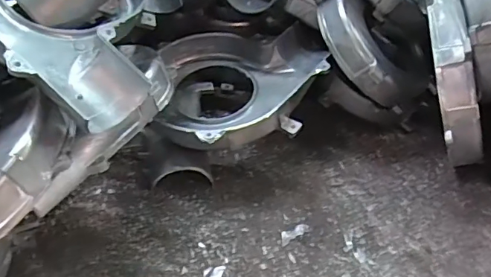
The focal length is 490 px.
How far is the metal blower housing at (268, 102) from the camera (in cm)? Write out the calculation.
Edge pixels: (170, 73), (329, 54)
Real size ≈ 15.8 cm
Size in pixels = √((329 - 170)² + (73 - 54)²) = 160 px
Distance = focal length × real size / size in pixels = 490 × 15.8 / 160 = 48.4 cm
